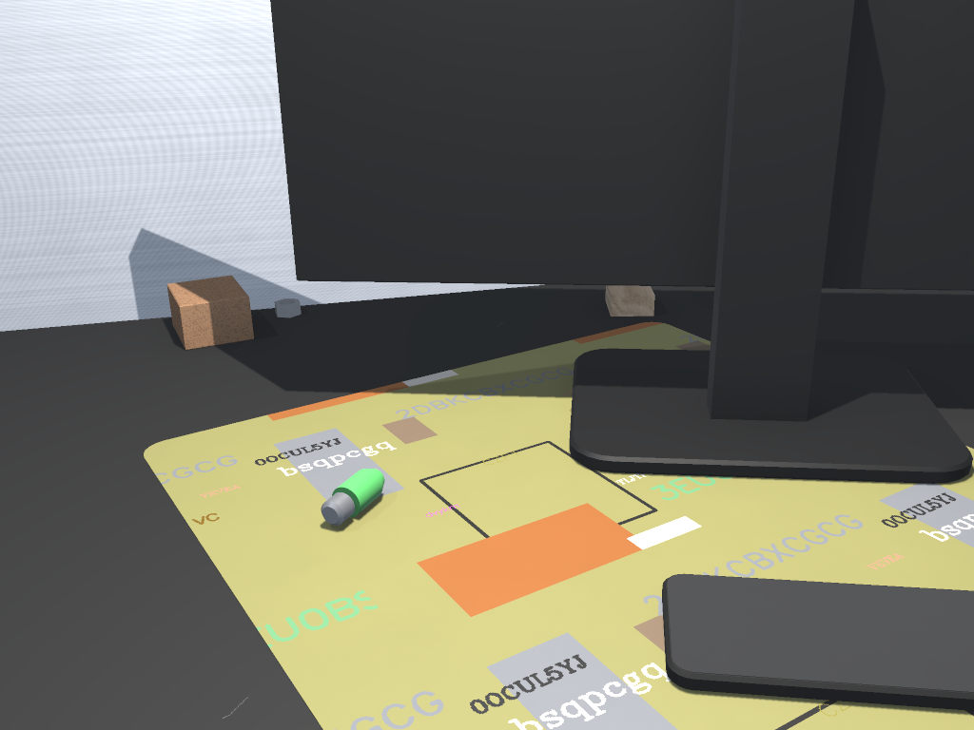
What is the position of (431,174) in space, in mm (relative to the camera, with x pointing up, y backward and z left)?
(111, -569, 32)

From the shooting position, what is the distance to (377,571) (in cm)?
45.6

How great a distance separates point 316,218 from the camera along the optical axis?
58.7 cm

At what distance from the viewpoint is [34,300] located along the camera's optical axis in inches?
33.12

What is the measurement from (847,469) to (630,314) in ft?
0.948

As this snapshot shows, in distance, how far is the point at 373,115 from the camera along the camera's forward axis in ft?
1.838

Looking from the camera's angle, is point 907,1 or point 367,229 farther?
point 367,229

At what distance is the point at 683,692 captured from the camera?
376 mm

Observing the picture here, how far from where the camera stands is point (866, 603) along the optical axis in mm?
413

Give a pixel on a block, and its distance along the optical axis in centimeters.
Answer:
(630, 300), 78.0 centimeters

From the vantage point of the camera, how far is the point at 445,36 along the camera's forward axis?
1.771 ft

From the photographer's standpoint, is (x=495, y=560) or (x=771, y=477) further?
(x=771, y=477)

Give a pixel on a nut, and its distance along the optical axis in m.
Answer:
(287, 308), 0.793 m

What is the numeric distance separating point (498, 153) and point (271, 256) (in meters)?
0.370

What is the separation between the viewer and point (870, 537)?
1.559ft

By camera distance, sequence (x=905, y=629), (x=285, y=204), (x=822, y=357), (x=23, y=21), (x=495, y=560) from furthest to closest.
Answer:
(x=285, y=204) → (x=23, y=21) → (x=822, y=357) → (x=495, y=560) → (x=905, y=629)

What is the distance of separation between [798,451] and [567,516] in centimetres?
14.0

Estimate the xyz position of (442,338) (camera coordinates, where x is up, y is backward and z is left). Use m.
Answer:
(0.020, -0.744, 0.034)

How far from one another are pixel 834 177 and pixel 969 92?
3.11 inches
